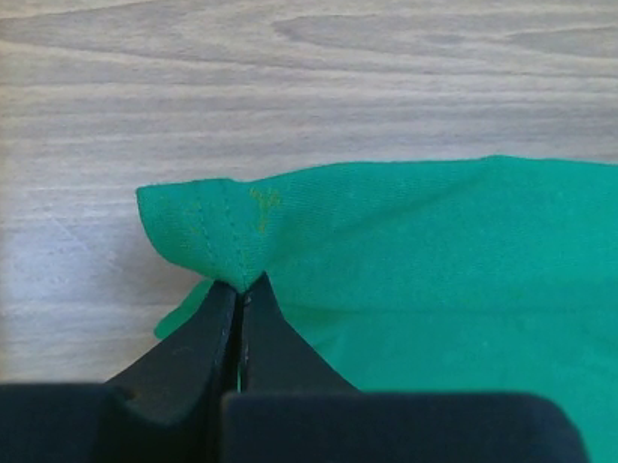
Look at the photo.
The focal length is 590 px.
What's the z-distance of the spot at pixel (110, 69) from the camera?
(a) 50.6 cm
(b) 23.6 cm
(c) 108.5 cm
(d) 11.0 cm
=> b
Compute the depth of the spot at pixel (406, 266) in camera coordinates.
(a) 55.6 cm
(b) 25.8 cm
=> b
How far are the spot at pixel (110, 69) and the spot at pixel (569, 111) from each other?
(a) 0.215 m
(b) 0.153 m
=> a
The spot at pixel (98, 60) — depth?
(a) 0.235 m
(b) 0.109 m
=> a
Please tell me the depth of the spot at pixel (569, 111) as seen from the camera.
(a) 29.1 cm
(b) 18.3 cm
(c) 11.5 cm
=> a
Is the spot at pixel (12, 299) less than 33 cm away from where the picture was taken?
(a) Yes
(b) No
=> a
